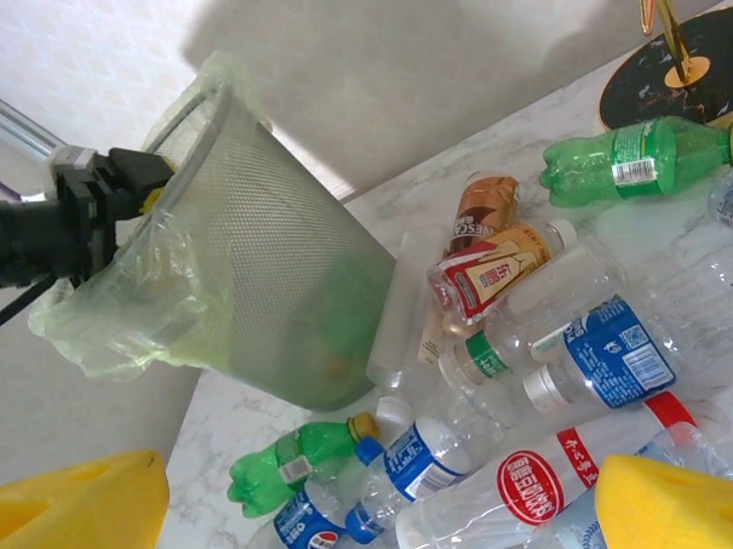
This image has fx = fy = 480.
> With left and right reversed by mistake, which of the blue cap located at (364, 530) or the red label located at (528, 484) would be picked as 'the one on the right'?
the blue cap
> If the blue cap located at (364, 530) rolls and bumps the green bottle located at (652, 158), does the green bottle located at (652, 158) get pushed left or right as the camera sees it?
right
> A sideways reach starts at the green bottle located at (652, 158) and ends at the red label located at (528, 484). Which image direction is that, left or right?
left
